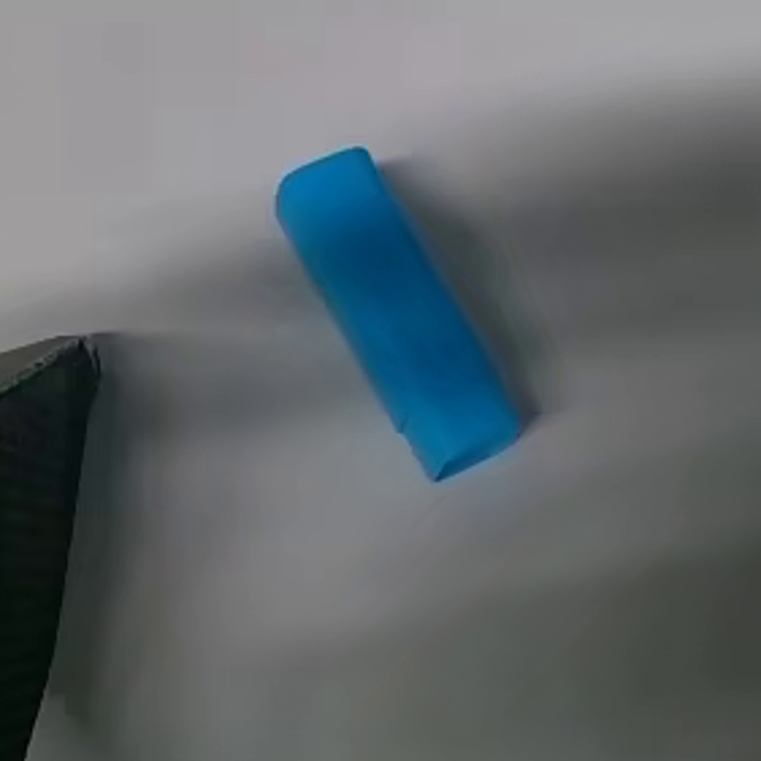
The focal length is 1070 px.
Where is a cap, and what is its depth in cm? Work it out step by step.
Location: (396, 312)
Endpoints: (311, 162), (481, 458)
Size in the image = √((481 - 311)² + (458 - 162)²) = 341 px
Physical size ≈ 3.4 cm
Distance = focal length · physical size / size in the image = 1070 · 3.4 / 341 = 10.7 cm
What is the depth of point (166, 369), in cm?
10.7
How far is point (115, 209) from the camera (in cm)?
11.4
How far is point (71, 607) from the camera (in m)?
0.099
